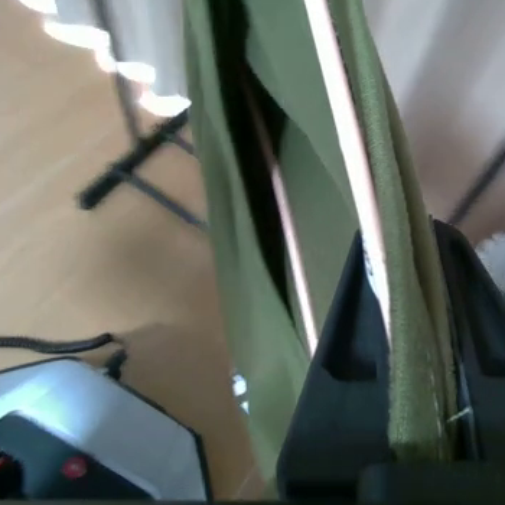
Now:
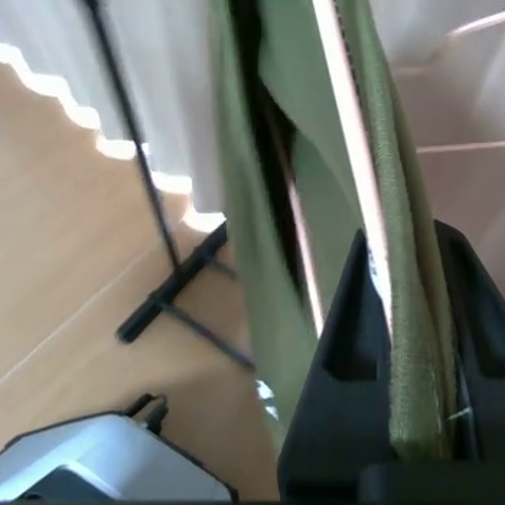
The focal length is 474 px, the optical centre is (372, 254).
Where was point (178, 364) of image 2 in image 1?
[138, 229]
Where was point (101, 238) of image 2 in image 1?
[61, 111]
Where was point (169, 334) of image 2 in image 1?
[131, 202]
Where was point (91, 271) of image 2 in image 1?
[51, 141]
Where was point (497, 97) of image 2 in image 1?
out of view
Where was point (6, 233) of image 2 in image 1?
out of view
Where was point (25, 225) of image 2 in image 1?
out of view
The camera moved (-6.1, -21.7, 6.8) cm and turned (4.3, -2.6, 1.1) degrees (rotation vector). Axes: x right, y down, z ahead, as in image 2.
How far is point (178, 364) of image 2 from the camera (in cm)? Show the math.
In image 1: (138, 229)
Lens distortion: small
Without the rotation = (138, 229) rotated by (-4.3, 2.6, -1.1) degrees = (164, 269)
Parallax in y = 269 - 364 = -95 px
Pixels from centre = 269 - 254 = 15 px
Depth = (focal length * move down - pixels from centre * move ahead) / parallax = (474 * (-21.7) - 15 * 6.8) / (-95) = (-10285.8 - 102) / (-95) = -10387.8 / (-95) = 109.3 cm
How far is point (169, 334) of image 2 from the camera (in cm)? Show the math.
In image 1: (131, 202)
Lens distortion: small
Without the rotation = (131, 202) rotated by (-4.3, 2.6, -1.1) degrees = (158, 243)
Parallax in y = 243 - 334 = -91 px
Pixels from centre = 243 - 254 = -11 px
Depth = (focal length * move down - pixels from centre * move ahead) / parallax = (474 * (-21.7) - (-11) * 6.8) / (-91) = (-10285.8 - (-74.8)) / (-91) = -10211 / (-91) = 112.2 cm
